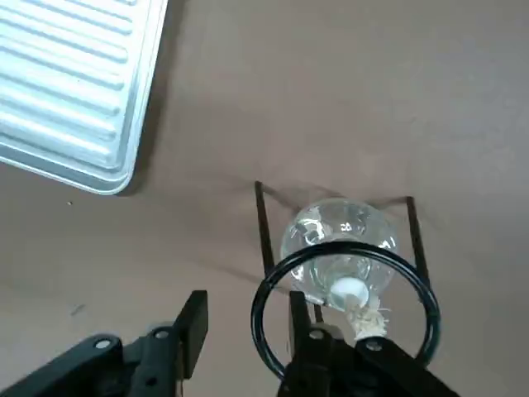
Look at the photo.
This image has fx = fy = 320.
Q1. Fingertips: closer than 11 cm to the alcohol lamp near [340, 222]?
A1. yep

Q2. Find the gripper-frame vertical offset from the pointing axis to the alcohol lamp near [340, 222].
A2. up 3.1 cm

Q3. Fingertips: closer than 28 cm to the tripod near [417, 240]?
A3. yep

